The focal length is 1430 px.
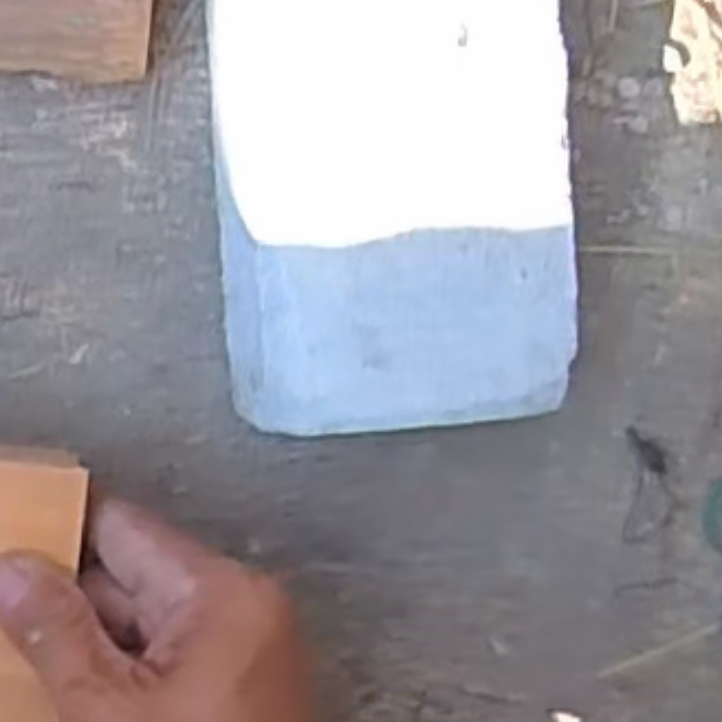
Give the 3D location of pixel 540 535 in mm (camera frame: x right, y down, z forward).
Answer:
(63, 62, 512)

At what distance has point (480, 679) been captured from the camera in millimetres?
508

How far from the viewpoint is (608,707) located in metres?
0.516

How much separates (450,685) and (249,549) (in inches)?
3.39

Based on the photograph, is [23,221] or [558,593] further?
[558,593]

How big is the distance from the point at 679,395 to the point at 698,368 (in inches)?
0.46

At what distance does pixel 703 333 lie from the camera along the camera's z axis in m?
0.519

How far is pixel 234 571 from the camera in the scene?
40.0 centimetres

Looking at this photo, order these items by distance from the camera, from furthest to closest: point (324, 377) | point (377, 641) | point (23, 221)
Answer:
1. point (377, 641)
2. point (23, 221)
3. point (324, 377)

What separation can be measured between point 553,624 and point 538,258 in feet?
0.491

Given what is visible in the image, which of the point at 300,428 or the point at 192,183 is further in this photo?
the point at 192,183

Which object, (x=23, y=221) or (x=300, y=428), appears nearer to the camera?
(x=300, y=428)

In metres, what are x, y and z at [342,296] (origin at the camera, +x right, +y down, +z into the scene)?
(-0.006, -0.019, 0.418)

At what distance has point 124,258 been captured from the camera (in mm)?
472

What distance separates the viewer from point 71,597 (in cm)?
39.7

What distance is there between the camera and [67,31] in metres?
0.440

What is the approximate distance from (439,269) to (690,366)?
5.39 inches

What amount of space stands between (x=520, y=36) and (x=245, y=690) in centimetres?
20.7

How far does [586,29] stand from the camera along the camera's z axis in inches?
19.84

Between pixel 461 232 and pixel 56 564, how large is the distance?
15.3cm

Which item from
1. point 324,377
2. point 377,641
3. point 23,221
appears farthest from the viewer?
point 377,641

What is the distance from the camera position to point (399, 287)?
421 millimetres

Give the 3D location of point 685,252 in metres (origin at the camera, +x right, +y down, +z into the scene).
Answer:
(0.114, -0.038, 0.516)
